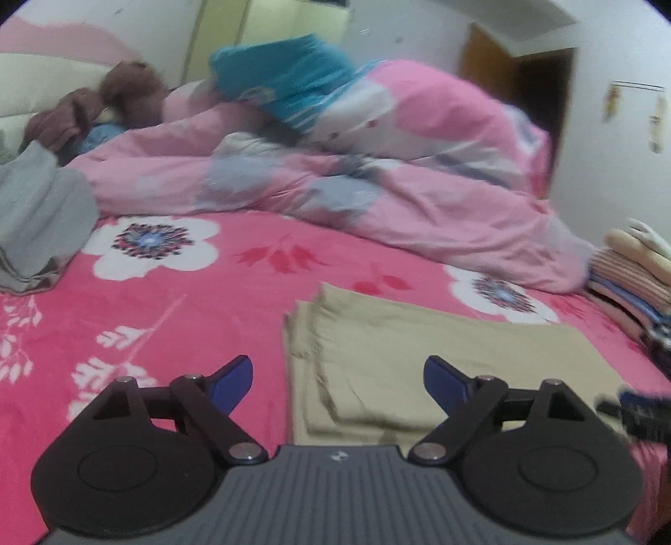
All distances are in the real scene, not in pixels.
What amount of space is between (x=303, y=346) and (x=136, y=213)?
426 mm

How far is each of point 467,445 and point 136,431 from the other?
0.076 m

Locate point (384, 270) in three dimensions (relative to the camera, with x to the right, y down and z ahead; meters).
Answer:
(0.076, -0.029, 0.505)

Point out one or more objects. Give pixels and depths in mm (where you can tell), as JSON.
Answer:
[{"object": "brown plush toy", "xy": [136, 96], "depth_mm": 672}, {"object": "teal pillow", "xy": [285, 84], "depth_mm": 642}, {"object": "pink flowered bedsheet", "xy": [176, 302], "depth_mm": 294}, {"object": "bunched pink quilt", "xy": [377, 176], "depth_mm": 688}, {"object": "beige folded garment", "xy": [445, 330], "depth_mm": 317}, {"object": "grey garment", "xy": [37, 218]}]

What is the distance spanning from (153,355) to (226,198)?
42.5cm

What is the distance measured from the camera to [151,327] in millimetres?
249

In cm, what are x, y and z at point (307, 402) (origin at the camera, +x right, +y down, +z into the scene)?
(-2.0, 7.5, 19.8)

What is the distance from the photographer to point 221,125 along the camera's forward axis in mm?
682

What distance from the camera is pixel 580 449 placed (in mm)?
46

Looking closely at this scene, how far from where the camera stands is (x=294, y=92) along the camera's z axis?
0.659m

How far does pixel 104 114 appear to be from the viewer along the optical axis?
0.634 metres

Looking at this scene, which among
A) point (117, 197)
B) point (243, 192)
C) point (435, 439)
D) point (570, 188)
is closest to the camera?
point (435, 439)

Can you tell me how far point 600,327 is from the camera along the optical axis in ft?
1.662

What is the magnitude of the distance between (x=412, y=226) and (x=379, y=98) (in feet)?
1.102

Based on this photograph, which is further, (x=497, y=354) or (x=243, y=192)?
(x=243, y=192)

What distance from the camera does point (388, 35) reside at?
1.929 meters

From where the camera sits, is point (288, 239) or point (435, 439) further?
point (288, 239)

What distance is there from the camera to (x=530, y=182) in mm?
787
